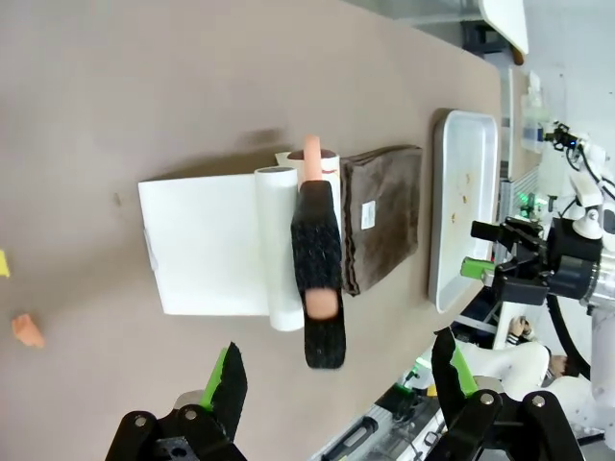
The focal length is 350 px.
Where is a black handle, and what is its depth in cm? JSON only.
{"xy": [316, 279], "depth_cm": 15.2}
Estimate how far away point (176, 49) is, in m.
0.22
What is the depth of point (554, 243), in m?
0.32
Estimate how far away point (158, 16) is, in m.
0.20
